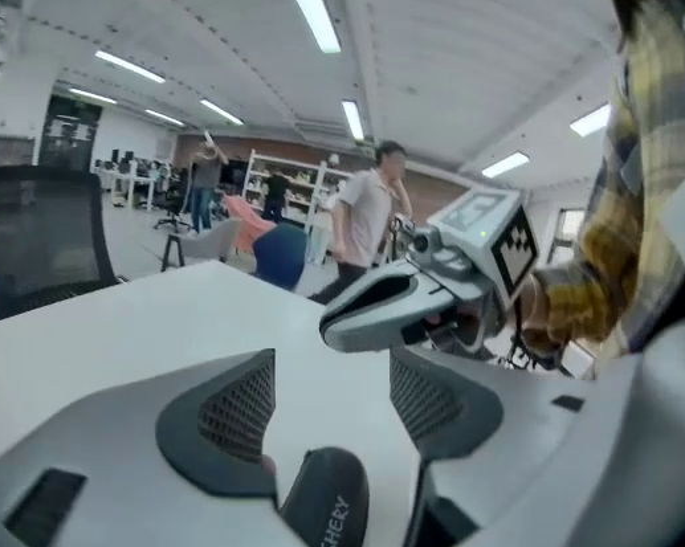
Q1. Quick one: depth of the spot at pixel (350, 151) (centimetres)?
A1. roughly 436 centimeters

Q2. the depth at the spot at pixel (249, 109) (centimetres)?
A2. roughly 347 centimeters

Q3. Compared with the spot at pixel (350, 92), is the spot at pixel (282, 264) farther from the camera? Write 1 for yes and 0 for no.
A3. 0

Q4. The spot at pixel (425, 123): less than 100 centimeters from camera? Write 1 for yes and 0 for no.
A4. 0

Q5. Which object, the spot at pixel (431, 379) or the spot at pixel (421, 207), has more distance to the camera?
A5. the spot at pixel (421, 207)

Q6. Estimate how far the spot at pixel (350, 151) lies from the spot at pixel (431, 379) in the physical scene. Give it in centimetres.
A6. roughly 523 centimeters

